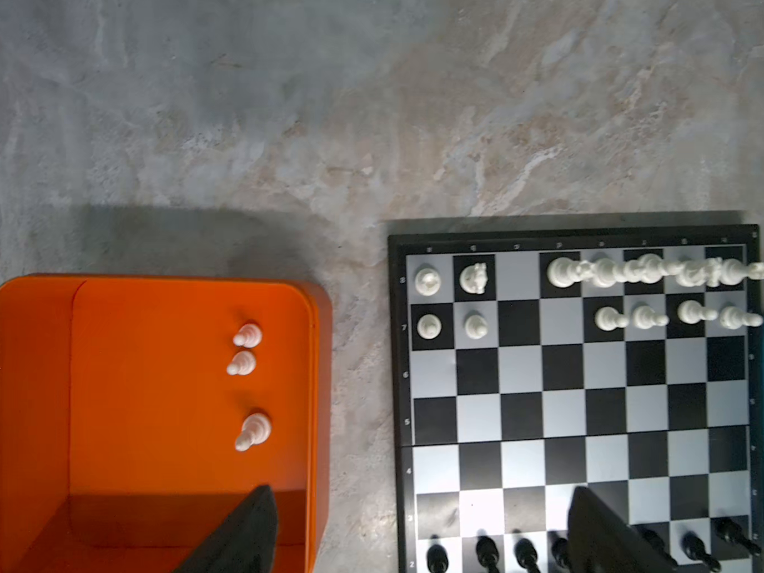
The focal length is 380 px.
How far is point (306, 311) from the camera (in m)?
0.28
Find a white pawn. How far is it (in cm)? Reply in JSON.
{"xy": [733, 317], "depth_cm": 27.6}
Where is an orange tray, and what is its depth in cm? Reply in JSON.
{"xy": [119, 475], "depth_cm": 27.1}
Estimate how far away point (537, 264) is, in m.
0.27
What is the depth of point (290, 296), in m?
0.28
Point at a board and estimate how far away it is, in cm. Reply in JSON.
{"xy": [556, 405], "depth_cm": 27.5}
